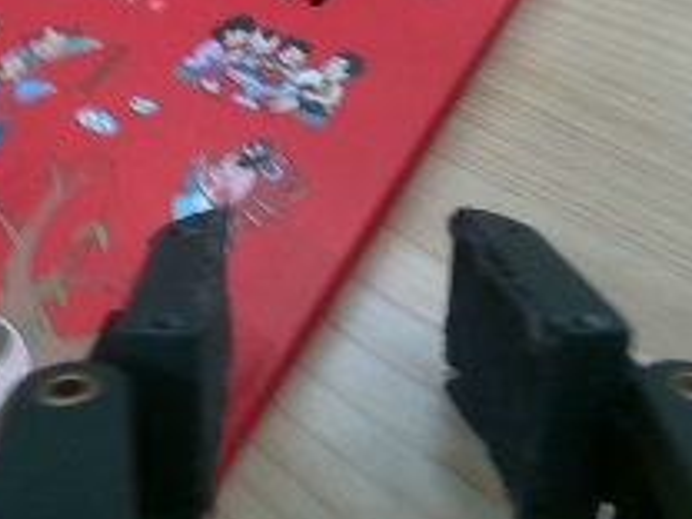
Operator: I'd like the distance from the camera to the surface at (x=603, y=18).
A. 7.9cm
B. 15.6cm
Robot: B
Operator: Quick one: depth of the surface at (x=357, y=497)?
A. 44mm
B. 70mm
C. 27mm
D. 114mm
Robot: D
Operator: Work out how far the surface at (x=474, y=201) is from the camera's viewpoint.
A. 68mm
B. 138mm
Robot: B
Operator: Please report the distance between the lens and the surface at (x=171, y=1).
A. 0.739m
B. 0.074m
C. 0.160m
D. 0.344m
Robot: C
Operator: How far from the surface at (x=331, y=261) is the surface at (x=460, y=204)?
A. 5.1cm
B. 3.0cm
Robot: B
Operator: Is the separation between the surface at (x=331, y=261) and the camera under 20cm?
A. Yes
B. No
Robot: A
